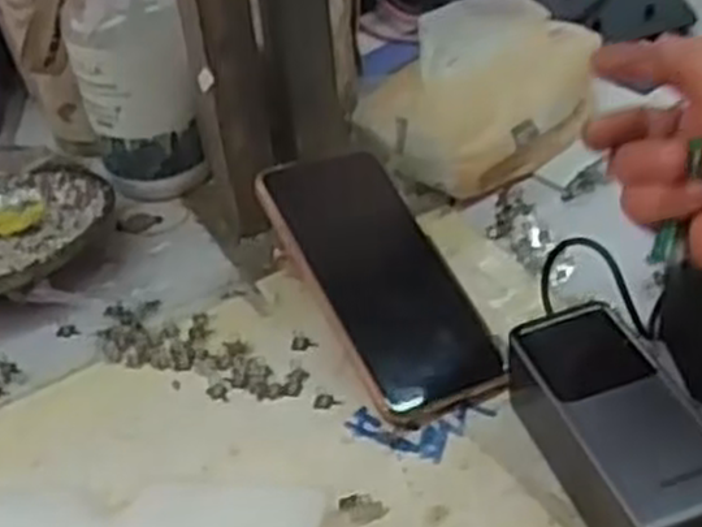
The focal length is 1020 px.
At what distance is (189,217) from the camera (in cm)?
64.2

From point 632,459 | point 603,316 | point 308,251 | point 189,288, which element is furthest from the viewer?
point 189,288

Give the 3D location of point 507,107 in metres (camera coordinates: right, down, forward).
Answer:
(0.094, -0.093, 0.618)

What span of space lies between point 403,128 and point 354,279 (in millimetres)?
126

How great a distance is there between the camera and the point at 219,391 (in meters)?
0.523

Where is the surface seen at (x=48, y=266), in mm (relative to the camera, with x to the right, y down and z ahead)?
(-165, 2, 559)

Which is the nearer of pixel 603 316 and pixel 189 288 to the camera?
pixel 603 316

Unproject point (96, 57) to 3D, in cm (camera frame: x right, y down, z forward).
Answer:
(-14.6, -11.8, 59.2)

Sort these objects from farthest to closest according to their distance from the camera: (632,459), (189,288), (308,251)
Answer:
(189,288)
(308,251)
(632,459)

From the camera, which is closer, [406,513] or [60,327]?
[406,513]

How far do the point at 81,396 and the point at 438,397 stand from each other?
187 millimetres

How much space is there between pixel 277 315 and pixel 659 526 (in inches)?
9.54

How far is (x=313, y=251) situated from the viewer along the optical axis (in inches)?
20.66

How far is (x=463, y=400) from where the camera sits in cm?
50.6

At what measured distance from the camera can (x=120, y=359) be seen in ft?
1.799

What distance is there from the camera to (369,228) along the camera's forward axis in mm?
541

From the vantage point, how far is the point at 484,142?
0.606m

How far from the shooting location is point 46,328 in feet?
1.889

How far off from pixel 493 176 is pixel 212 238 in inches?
6.90

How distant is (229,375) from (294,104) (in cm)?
15.8

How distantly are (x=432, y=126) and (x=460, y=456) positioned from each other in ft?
0.701

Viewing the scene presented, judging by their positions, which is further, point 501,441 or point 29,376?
point 29,376

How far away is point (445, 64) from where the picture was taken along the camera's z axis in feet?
2.033
